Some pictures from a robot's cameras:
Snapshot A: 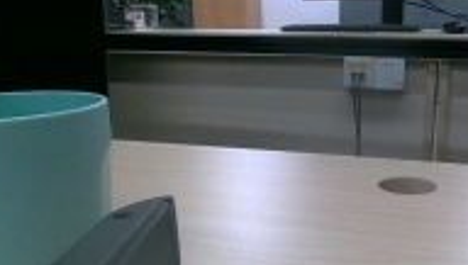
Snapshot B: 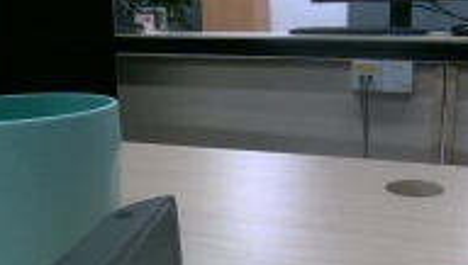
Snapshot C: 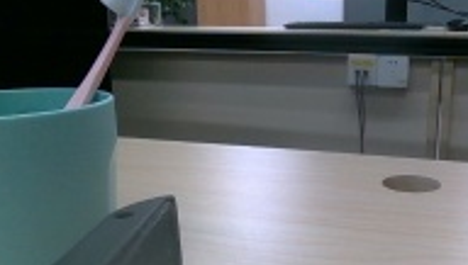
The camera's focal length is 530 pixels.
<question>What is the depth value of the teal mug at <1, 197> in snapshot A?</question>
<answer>About 21.8 centimetres.</answer>
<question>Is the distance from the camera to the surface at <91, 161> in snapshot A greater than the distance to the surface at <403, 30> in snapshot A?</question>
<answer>Nope.</answer>
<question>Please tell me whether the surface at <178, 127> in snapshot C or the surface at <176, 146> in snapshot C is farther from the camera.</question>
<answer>The surface at <178, 127> in snapshot C.</answer>
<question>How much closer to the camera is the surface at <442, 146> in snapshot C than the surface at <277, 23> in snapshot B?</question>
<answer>180.3 centimetres.</answer>
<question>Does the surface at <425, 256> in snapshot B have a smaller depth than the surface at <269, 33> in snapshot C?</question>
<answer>Yep.</answer>
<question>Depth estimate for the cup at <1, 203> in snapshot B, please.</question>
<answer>About 21.9 centimetres.</answer>
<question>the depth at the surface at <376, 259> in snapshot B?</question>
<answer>About 30.0 centimetres.</answer>
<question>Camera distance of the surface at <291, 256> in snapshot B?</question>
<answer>About 31.2 centimetres.</answer>
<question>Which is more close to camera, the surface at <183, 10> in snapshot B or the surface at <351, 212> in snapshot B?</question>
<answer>The surface at <351, 212> in snapshot B.</answer>
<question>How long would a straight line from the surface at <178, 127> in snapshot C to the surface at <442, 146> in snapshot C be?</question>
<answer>About 81.8 centimetres.</answer>
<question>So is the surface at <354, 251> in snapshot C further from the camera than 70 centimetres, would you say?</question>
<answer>Nope.</answer>
